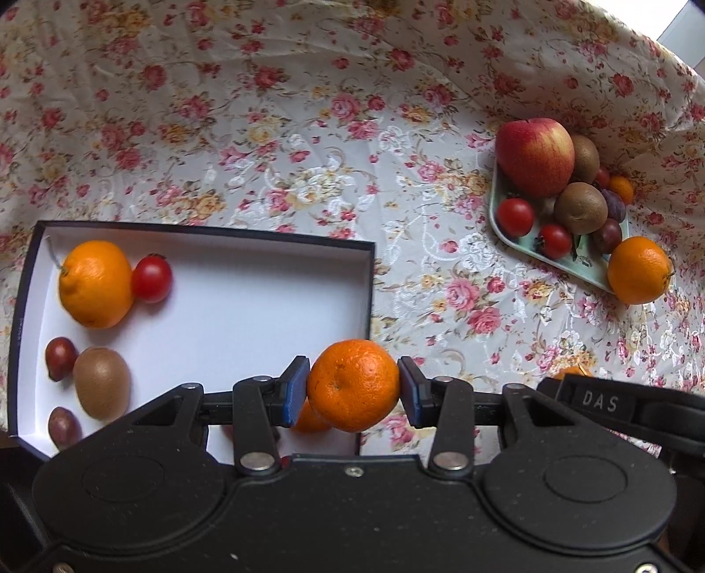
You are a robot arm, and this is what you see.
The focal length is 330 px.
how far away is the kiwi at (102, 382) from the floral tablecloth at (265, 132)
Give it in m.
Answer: approx 0.255 m
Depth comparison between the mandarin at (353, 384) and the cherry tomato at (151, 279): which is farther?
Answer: I'd go with the cherry tomato.
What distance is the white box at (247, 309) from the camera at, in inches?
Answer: 9.3 in, roughly.
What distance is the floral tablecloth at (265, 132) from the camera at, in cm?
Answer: About 27.7 cm from the camera.
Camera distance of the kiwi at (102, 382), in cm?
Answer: Approximately 17.6 cm.
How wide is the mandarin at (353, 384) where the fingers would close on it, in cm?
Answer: About 3.8 cm.
